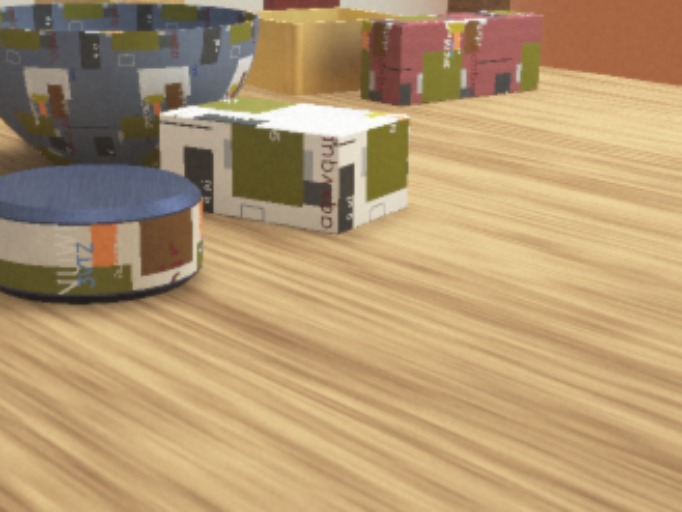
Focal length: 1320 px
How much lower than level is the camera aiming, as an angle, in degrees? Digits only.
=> 16
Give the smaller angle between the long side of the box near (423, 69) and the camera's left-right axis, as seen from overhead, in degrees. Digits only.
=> 39
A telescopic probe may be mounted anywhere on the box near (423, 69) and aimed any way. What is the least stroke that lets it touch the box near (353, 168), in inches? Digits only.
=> 10.3
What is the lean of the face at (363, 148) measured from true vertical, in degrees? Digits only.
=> 0
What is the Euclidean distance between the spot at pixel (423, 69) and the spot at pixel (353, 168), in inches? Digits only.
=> 14.0
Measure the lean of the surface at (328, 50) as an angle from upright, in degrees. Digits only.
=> 0
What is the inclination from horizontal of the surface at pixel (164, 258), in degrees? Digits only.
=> 90
